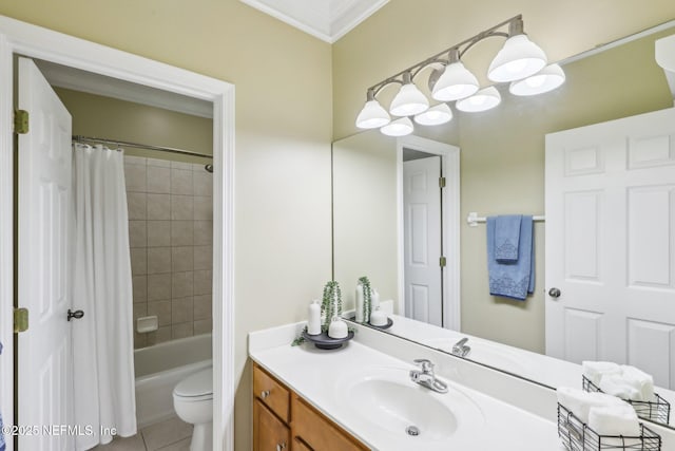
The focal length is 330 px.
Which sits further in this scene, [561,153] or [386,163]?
[386,163]

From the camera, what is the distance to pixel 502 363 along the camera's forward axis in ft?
3.82

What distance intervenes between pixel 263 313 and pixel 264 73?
120 centimetres

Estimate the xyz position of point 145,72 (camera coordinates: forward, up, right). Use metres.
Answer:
(1.33, 0.62, -0.78)

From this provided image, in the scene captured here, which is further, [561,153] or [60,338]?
[60,338]

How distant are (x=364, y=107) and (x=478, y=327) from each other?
3.65ft

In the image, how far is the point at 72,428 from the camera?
1.84 metres

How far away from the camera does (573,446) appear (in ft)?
2.57

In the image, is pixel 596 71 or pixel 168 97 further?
pixel 168 97

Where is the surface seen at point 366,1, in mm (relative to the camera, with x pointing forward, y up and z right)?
(1643, 1124, 146)

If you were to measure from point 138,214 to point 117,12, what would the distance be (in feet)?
6.02

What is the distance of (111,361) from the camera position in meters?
2.13

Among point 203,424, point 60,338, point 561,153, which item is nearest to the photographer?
point 561,153

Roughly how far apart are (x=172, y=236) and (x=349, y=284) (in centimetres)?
189

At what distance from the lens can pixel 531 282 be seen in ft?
3.70

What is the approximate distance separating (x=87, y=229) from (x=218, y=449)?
150 centimetres

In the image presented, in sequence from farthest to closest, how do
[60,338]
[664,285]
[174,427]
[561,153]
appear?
[174,427], [60,338], [561,153], [664,285]

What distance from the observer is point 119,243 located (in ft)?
7.12

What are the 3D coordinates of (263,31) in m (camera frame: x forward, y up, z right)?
(1.64, 0.98, -0.37)

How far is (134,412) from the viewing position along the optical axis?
212 cm

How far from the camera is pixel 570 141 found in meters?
1.03

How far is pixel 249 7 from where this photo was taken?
1594 millimetres

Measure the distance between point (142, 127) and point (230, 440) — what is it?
2.42m
